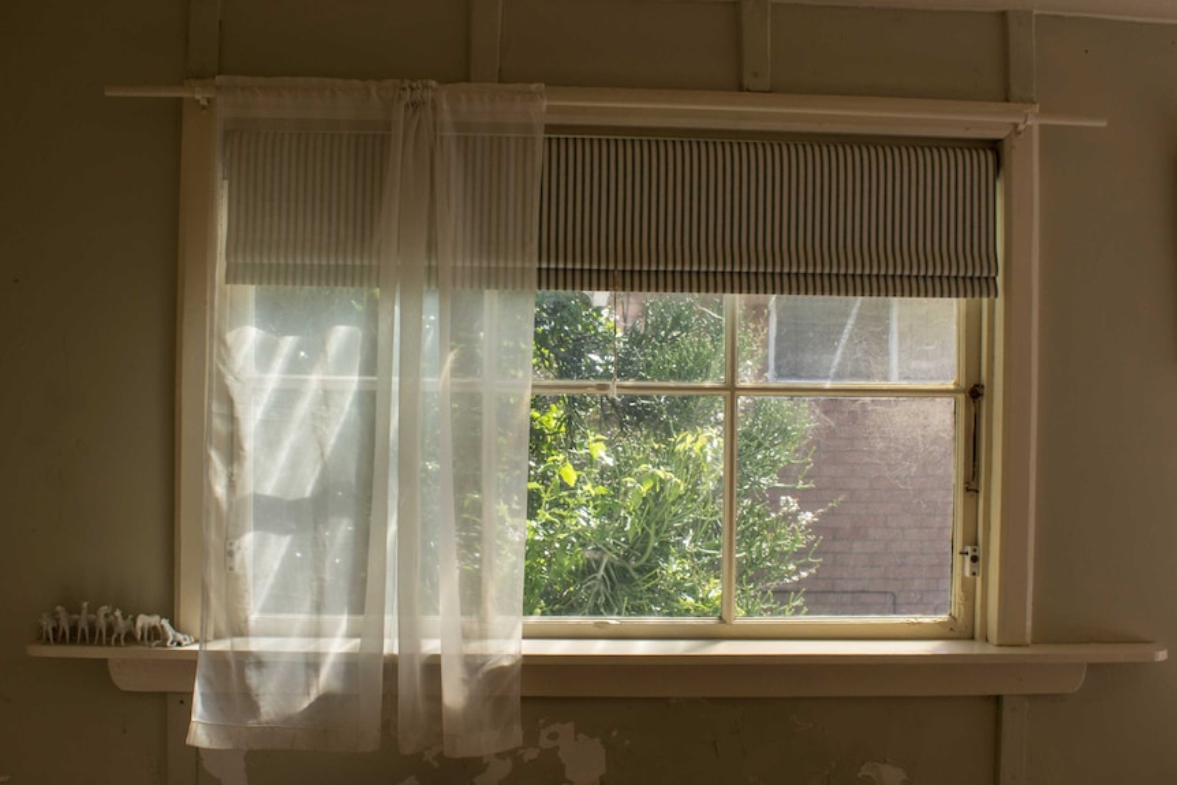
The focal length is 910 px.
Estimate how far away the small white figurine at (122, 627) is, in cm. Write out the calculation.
Opposite edges: (118, 608), (117, 645)
Real size ≈ 9.3 cm
Size in pixels = √((118 − 117)² + (645 − 608)²) = 37 px
Distance = focal length × real size / size in pixels = 910 × 9.3 / 37 = 228.7 cm
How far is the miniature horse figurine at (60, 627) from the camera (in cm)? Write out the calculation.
Opposite edges: (60, 605), (60, 644)
Real size ≈ 9.6 cm
Size in pixels = 644 − 605 = 39 px
Distance = focal length × real size / size in pixels = 910 × 9.6 / 39 = 224.0 cm
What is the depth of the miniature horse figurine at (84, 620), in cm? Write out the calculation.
Opposite edges: (85, 601), (83, 644)
Real size ≈ 10.6 cm
Size in pixels = √((85 − 83)² + (644 − 601)²) = 43 px
Distance = focal length × real size / size in pixels = 910 × 10.6 / 43 = 224.3 cm
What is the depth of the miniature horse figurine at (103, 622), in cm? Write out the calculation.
Opposite edges: (103, 604), (101, 644)
Real size ≈ 9.9 cm
Size in pixels = √((103 − 101)² + (644 − 604)²) = 40 px
Distance = focal length × real size / size in pixels = 910 × 9.9 / 40 = 225.2 cm
